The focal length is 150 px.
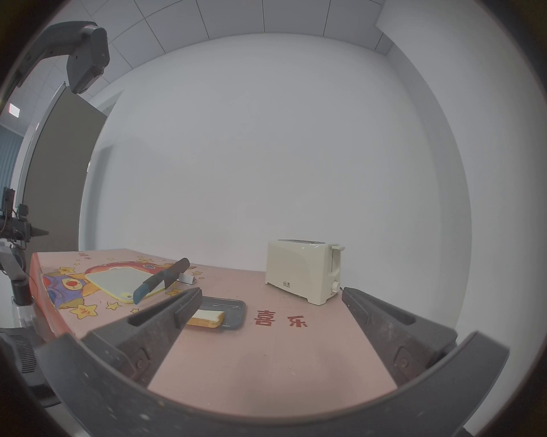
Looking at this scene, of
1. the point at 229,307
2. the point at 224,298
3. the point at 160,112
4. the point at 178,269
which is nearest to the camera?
the point at 229,307

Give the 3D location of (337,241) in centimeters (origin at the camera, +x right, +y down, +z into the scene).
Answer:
(29.7, 11.4, 64.9)

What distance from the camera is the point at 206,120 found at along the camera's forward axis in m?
0.742

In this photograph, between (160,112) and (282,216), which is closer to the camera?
(282,216)

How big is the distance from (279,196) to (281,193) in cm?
1.7

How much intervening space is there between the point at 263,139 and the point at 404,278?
1.070 meters

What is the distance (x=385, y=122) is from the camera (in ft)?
2.302

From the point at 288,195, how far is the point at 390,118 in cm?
89.4

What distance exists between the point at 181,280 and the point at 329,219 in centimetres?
63.9

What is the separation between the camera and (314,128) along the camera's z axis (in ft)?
2.331

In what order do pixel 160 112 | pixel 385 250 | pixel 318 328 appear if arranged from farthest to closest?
pixel 160 112, pixel 385 250, pixel 318 328

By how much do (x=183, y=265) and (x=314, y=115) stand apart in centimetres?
94.8

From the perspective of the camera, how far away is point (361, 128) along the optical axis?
27.68 inches

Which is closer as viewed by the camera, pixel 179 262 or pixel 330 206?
pixel 179 262

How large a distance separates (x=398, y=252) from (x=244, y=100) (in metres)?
1.231

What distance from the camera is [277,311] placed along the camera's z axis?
310 millimetres

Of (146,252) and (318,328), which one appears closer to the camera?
(318,328)

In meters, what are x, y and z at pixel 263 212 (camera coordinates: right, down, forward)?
(-0.046, -0.021, 0.679)

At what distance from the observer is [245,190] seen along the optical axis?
0.692 meters

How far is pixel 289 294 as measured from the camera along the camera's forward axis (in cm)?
40.6

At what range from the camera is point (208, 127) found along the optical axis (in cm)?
73.6

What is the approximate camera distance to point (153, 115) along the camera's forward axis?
78.2cm

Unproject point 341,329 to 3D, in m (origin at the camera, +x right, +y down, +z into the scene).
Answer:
(0.134, 0.221, 0.231)
